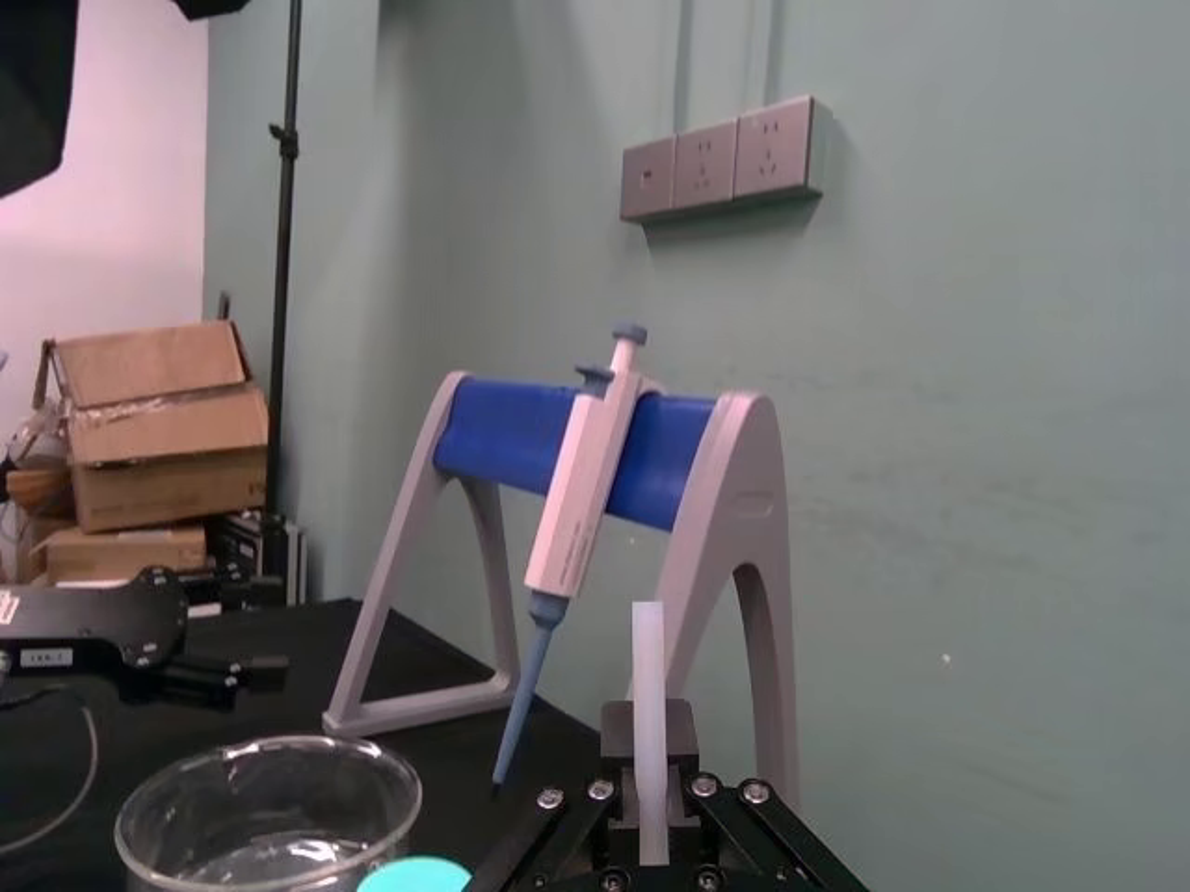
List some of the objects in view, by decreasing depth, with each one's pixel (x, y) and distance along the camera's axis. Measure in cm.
cardboard box: [30, 562], 166.2 cm
cardboard box: [170, 424], 164.9 cm
cardboard box: [73, 554], 155.0 cm
black light stand: [274, 528], 115.0 cm
power outlet: [647, 170], 86.4 cm
power outlet: [705, 160], 80.1 cm
power outlet: [776, 153], 73.4 cm
white pipette: [594, 441], 37.2 cm
blue pipette stand: [709, 474], 33.1 cm
glass beaker: [300, 813], 28.1 cm

